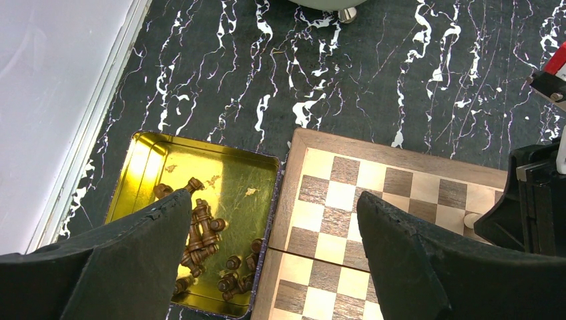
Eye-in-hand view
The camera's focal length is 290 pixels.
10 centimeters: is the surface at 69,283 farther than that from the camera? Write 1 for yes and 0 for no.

0

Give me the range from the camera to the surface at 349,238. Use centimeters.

31.4 centimeters

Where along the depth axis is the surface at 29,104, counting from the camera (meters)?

0.339 meters

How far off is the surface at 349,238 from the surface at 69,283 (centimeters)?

28.6 centimeters

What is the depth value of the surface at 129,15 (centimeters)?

42.5 centimeters

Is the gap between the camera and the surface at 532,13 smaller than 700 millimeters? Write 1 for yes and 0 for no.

1

